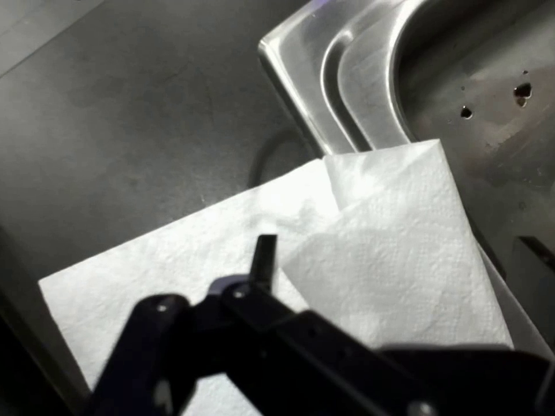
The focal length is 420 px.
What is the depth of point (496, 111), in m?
0.339
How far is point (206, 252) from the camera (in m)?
0.218
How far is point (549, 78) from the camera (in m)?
0.338
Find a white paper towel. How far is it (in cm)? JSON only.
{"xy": [380, 262], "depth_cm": 18.7}
